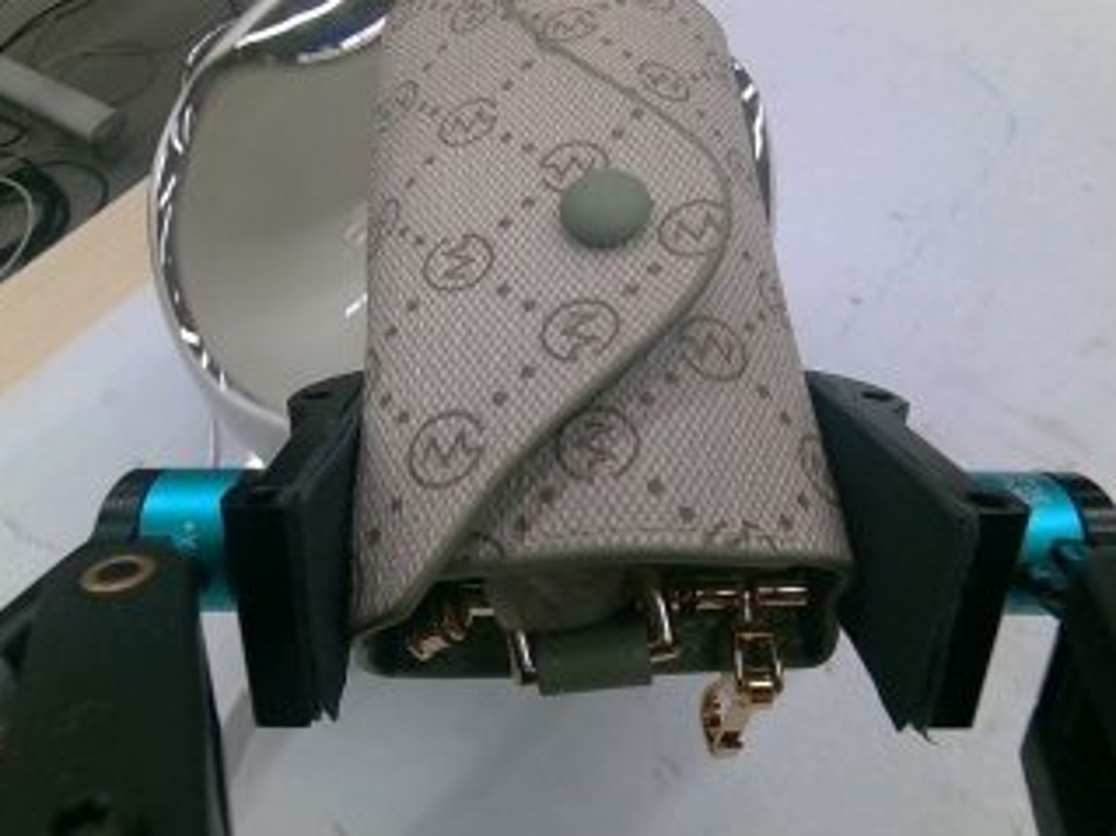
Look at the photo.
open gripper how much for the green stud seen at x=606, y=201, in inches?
0.4 inches

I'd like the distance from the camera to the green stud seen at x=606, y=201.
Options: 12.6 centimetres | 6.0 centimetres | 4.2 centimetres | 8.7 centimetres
8.7 centimetres

